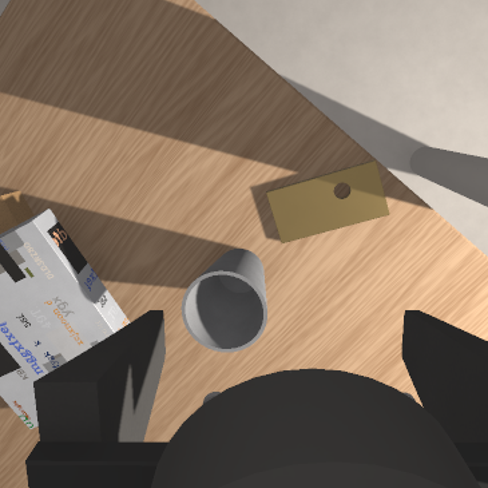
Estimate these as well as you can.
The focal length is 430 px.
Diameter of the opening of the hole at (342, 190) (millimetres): 15 mm
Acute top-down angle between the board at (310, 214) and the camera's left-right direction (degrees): 18 deg
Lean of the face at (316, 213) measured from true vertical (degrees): 90 deg
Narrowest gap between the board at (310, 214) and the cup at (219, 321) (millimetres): 27 mm
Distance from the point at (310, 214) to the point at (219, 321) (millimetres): 123 mm
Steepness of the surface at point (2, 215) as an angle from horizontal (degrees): 1 deg
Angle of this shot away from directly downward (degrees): 18 deg
